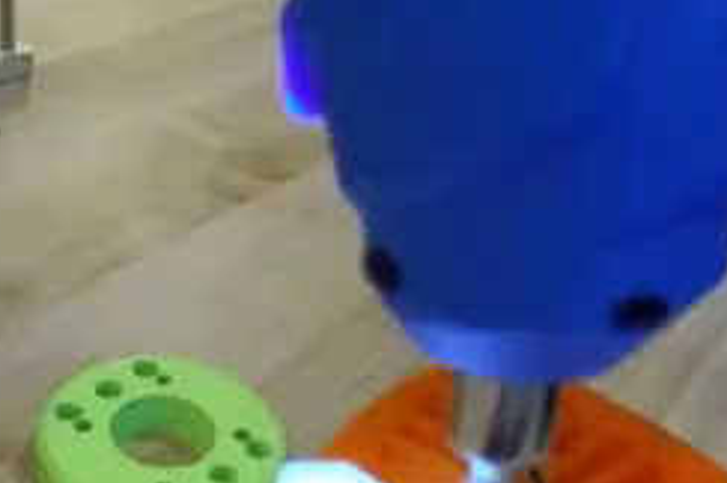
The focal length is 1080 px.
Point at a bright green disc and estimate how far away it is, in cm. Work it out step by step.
Position in the image: (156, 433)
Opposite edges: (34, 459), (281, 459)
Span in pixels = 281 - 34 = 247 px
Physical span ≈ 8.6 cm
Depth = focal length · physical span / span in pixels = 1080 · 8.6 / 247 = 37.6 cm
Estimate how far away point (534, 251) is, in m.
0.099
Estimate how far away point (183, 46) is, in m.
0.711
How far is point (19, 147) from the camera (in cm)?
57.6
